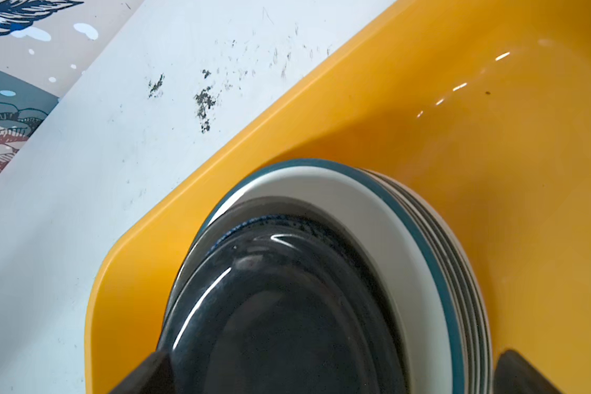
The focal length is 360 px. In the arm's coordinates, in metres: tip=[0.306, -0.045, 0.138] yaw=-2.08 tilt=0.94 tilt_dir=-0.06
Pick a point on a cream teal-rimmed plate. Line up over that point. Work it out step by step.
Cream teal-rimmed plate: pixel (410, 238)
Where the gripper would land: (405, 345)
Error right in the image ≈ 0.004 m
Error up in the image ≈ 0.040 m
Image right, in the arm's axes = (cos(yaw), sin(yaw)) = (cos(-2.08), sin(-2.08)) = (-0.487, -0.873)
Image up, in the arm's axes = (-sin(yaw), cos(yaw)) = (0.873, -0.487)
Move = error right × image right + error up × image up = 0.004 × (-0.487, -0.873) + 0.040 × (0.873, -0.487) = (0.033, -0.023) m
Target = tip + move = (0.306, -0.045) + (0.033, -0.023) = (0.339, -0.068) m
Length of the move = √(0.033² + (-0.023)²) = 0.040 m
Lined up to begin with (within 0.02 m)? 0.040 ≥ 0.02, so no
